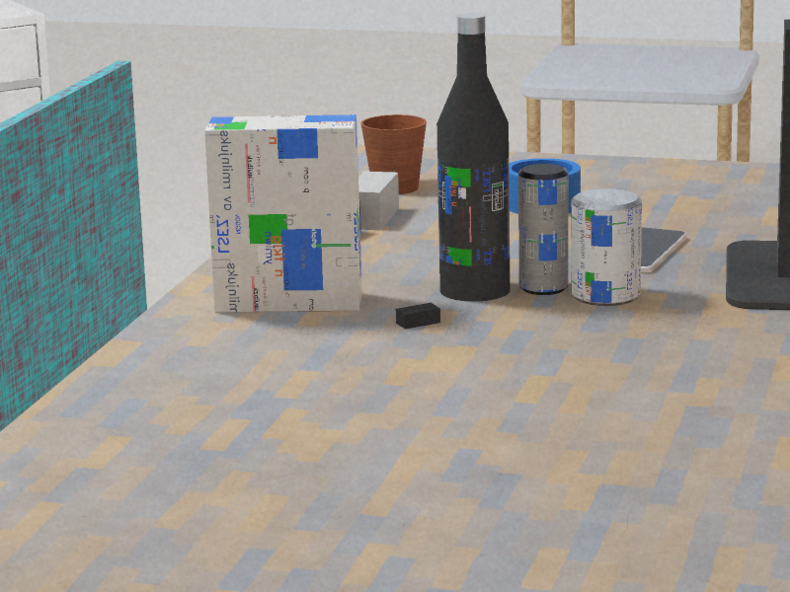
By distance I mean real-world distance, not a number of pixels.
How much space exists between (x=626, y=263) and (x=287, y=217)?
358 millimetres

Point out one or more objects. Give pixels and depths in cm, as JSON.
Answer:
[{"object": "block", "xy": [418, 316], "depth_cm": 218.2}]

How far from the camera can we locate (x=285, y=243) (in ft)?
7.280

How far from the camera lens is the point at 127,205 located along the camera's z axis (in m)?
3.011

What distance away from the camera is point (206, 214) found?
5044 millimetres

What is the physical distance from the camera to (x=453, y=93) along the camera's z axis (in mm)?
2216

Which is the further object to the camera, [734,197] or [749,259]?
[734,197]

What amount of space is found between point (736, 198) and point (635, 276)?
42.7cm

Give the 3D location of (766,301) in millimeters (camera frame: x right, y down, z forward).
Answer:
(387, 6, 2206)

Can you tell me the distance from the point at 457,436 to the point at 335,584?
1.022 ft

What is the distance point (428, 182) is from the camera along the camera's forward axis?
107.33 inches

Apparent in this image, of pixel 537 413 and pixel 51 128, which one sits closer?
pixel 537 413

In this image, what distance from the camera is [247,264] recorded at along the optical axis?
222.8 centimetres

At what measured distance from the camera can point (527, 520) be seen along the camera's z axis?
1722mm

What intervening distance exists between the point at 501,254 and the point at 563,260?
0.069m

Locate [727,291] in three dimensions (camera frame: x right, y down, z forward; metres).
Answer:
(0.351, -0.005, 2.240)

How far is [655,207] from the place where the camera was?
2.586m
